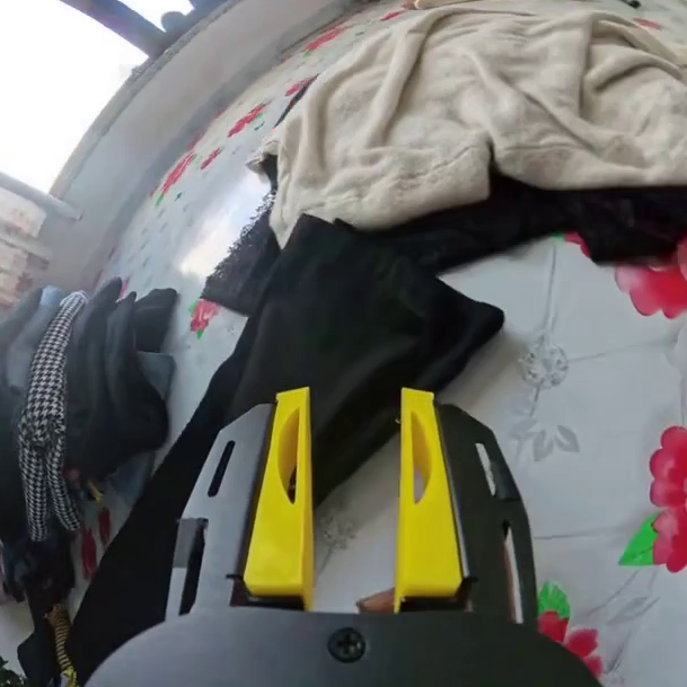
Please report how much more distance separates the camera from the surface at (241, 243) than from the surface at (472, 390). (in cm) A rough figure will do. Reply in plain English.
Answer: 30 cm farther.
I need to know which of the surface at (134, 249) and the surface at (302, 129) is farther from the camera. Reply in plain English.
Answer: That would be the surface at (134, 249).
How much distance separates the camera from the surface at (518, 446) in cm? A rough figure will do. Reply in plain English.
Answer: Looks like 21 cm.
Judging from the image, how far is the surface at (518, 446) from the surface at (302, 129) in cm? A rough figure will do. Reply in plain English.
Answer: ~55 cm
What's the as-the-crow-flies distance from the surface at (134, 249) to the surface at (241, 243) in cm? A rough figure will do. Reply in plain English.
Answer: Best guess: 86 cm.
